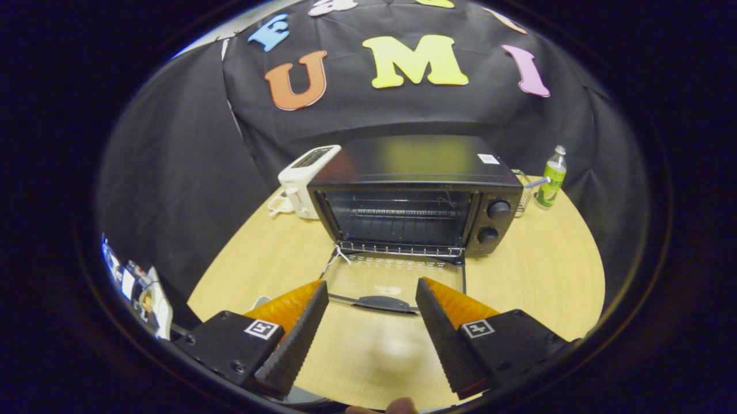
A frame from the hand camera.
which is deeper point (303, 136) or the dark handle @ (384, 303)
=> point (303, 136)
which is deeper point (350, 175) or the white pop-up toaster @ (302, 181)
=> white pop-up toaster @ (302, 181)
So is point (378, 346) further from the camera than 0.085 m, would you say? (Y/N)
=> Y
